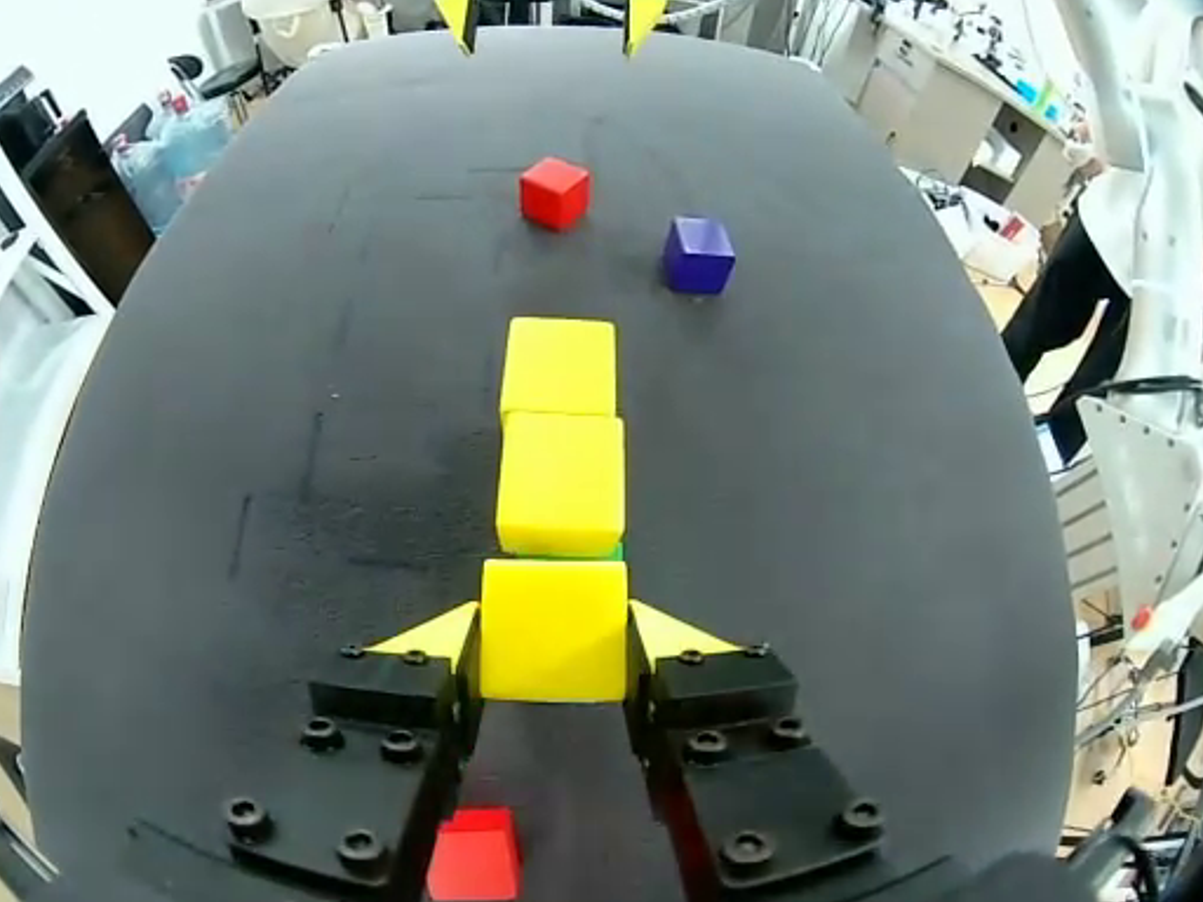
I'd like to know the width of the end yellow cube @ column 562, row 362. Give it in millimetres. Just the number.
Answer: 29
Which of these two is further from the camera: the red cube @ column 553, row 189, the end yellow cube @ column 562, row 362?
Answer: red cube
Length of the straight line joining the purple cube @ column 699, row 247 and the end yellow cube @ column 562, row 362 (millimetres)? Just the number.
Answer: 151
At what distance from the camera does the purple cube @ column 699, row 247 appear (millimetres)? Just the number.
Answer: 242
